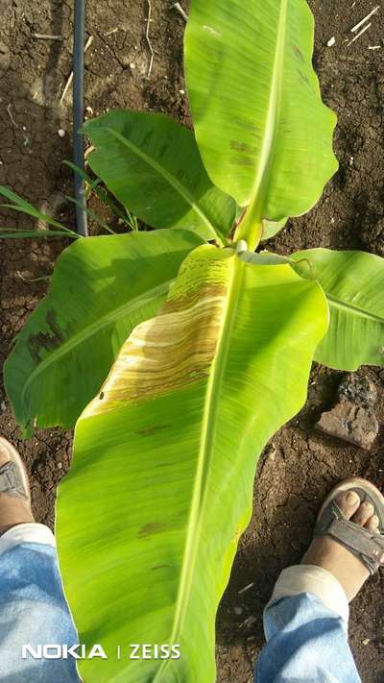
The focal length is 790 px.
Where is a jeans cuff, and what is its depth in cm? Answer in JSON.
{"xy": [312, 587], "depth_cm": 174.1}
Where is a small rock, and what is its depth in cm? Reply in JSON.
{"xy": [352, 412], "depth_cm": 177.9}
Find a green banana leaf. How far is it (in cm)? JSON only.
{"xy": [88, 321], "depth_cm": 129.5}
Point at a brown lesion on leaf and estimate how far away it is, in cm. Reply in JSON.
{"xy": [166, 351], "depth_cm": 114.6}
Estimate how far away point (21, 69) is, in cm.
171.8
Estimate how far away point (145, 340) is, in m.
1.15
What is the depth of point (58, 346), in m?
1.30
